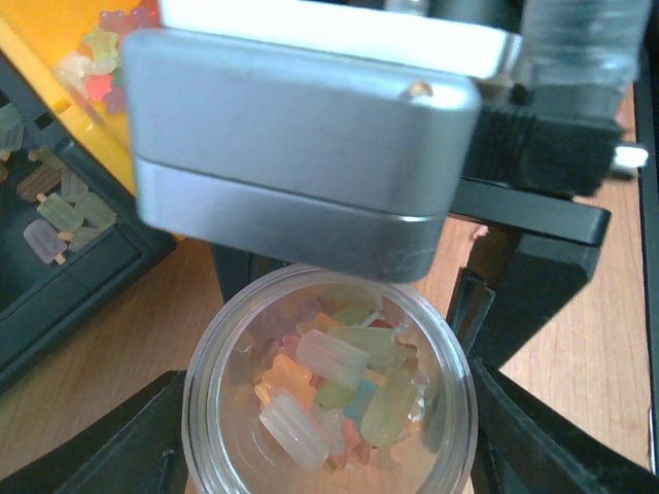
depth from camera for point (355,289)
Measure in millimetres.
about 99 mm
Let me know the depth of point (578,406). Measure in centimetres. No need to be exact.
about 19 cm
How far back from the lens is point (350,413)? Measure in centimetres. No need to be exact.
about 10 cm
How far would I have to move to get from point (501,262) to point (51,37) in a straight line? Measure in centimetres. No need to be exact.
about 30 cm
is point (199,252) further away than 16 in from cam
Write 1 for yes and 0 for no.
0
